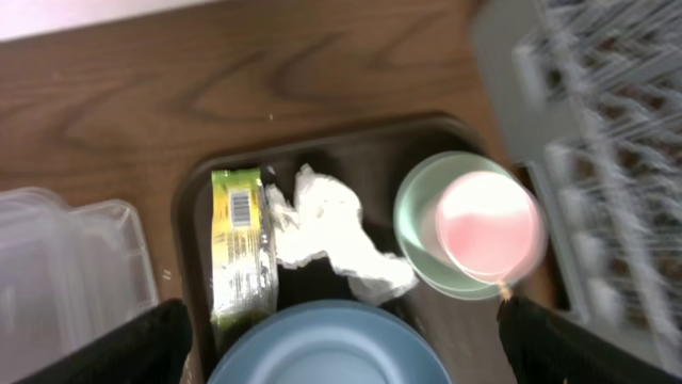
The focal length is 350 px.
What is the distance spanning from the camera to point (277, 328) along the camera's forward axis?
273mm

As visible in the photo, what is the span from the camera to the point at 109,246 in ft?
0.978

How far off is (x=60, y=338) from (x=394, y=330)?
10.96 inches

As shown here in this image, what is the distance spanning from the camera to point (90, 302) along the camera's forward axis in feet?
0.953

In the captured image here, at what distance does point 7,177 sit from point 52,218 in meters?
0.062

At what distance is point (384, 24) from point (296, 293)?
0.291 m

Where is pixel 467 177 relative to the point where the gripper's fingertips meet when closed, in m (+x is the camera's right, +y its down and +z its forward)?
(0.091, -0.045, 0.158)

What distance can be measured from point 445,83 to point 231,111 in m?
0.223

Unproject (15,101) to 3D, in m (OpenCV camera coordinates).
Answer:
(-0.307, -0.085, 0.321)

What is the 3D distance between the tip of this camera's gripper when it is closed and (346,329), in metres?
0.232

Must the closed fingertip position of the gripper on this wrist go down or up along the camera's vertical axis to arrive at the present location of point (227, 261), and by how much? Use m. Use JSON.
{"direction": "down", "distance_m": 0.023}

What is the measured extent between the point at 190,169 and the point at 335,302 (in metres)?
0.182

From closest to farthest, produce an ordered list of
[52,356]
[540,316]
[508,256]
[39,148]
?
[540,316] < [508,256] < [52,356] < [39,148]

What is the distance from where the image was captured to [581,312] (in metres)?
0.304

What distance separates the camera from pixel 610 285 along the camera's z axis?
0.277m

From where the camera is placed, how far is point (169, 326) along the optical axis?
8.5 centimetres

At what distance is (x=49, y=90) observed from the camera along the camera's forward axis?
325 mm

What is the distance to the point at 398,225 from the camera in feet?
0.934

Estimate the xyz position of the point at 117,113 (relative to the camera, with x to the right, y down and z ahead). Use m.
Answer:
(-0.216, -0.076, 0.328)

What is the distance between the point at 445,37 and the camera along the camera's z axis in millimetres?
375

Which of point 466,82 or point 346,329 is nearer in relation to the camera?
point 346,329

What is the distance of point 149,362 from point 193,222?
0.839 feet

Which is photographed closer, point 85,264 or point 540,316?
point 540,316

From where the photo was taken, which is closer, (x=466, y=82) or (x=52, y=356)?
(x=52, y=356)

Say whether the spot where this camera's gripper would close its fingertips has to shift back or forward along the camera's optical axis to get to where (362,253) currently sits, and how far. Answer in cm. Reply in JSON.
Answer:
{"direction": "forward", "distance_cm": 18.6}

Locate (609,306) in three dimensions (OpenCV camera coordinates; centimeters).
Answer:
(21.8, 9.3, 28.1)

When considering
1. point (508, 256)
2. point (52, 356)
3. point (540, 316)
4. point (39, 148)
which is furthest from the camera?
point (39, 148)
